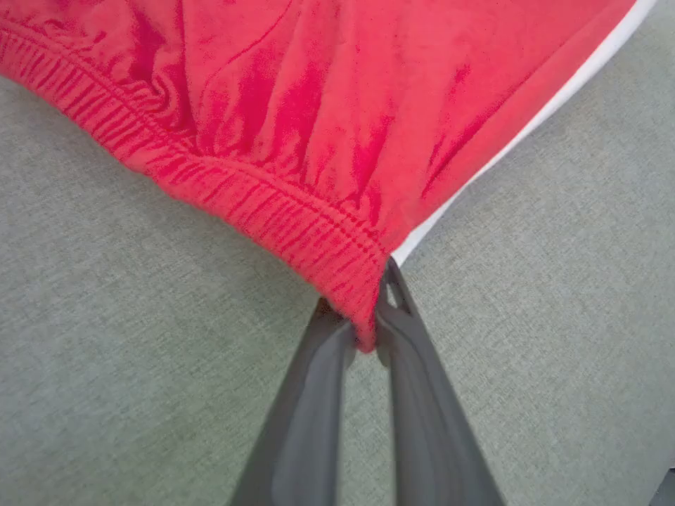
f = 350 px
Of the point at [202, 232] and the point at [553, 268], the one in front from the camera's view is the point at [202, 232].
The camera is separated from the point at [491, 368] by 148 mm.
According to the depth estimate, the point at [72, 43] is 128 mm from the camera.
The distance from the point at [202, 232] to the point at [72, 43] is 87 mm.
